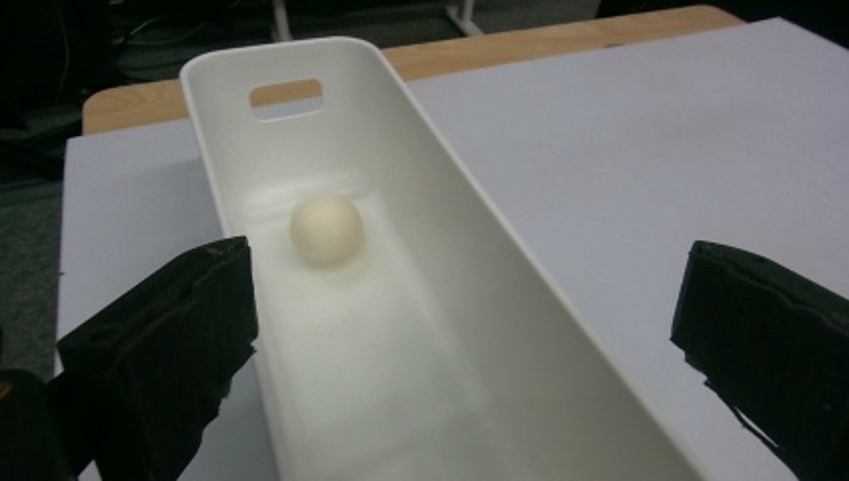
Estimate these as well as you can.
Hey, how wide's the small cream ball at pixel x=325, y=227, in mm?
40 mm.
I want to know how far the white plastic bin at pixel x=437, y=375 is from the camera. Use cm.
21.6 cm.
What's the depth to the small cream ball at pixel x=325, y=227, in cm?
23.7 cm.
